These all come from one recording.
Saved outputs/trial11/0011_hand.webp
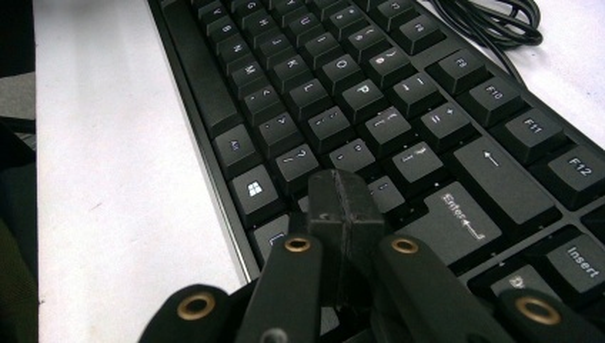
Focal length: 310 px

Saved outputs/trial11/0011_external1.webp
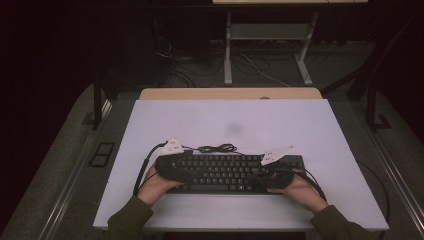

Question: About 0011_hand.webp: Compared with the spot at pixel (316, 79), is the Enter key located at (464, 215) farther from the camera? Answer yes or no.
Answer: No.

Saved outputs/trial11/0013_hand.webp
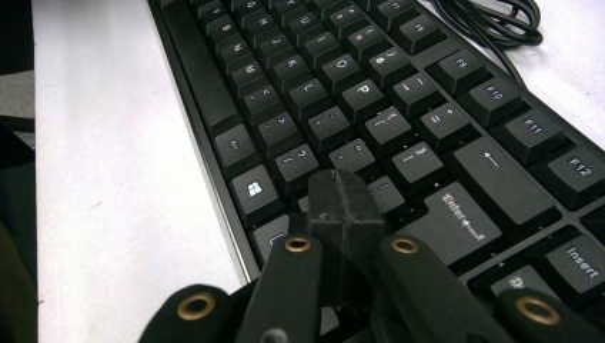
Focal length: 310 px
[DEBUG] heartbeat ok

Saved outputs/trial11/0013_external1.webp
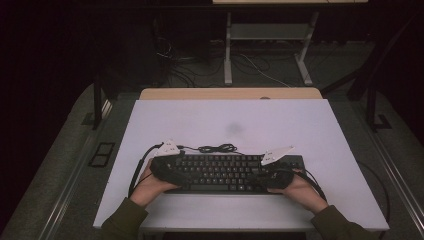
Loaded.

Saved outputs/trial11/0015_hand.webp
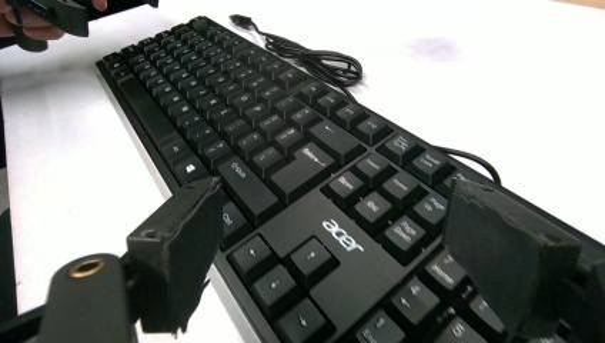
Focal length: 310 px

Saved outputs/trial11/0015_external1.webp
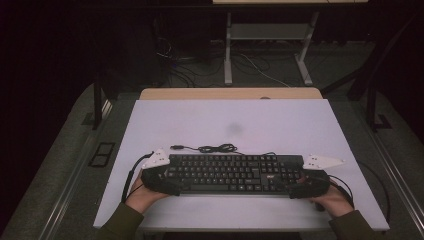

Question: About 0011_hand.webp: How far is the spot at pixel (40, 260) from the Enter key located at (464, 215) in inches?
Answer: 7.2

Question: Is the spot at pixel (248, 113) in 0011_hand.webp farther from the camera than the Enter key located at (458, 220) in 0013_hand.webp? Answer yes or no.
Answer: Yes.

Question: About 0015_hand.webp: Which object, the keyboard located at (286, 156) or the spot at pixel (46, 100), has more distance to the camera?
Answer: spot at pixel (46, 100)

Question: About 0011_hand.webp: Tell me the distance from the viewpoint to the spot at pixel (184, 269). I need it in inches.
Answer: 5.1

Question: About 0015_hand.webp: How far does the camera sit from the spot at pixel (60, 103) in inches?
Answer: 11.7

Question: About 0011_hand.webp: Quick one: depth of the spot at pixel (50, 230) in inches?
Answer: 6.0

